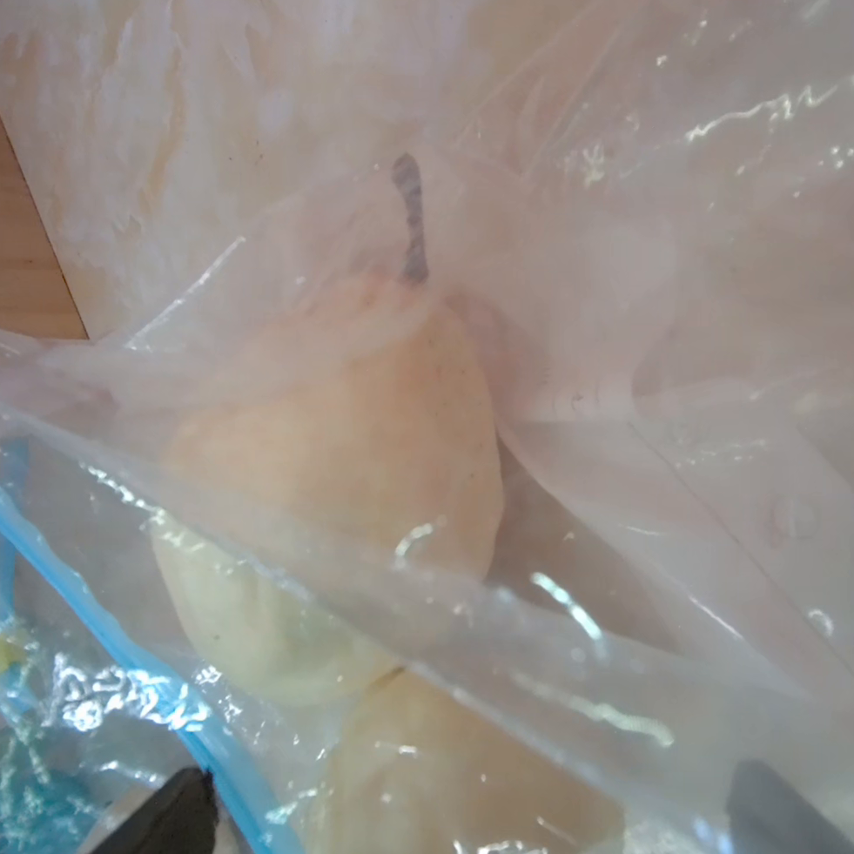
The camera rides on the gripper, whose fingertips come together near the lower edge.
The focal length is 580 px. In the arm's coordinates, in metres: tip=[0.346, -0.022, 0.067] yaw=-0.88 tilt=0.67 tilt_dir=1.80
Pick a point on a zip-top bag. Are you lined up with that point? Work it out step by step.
Zip-top bag: at (801, 372)
Where the gripper would land if lowered straight down: (606, 656)
Gap right in the image ≈ 0.036 m
Gap up in the image ≈ 0.064 m
Image right, in the arm's axes = (cos(yaw), sin(yaw)) = (cos(-0.88), sin(-0.88)) = (0.637, -0.771)
Image up, in the arm's axes = (-sin(yaw), cos(yaw)) = (0.771, 0.637)
Move = gap right × image right + gap up × image up = 0.036 × (0.637, -0.771) + 0.064 × (0.771, 0.637) = (0.072, 0.013) m
Target = tip + move = (0.346, -0.022) + (0.072, 0.013) = (0.418, -0.009) m
Length of the move = √(0.072² + 0.013²) = 0.073 m
Lined up (within 0.02 m)? 0.073 ≥ 0.02, so no
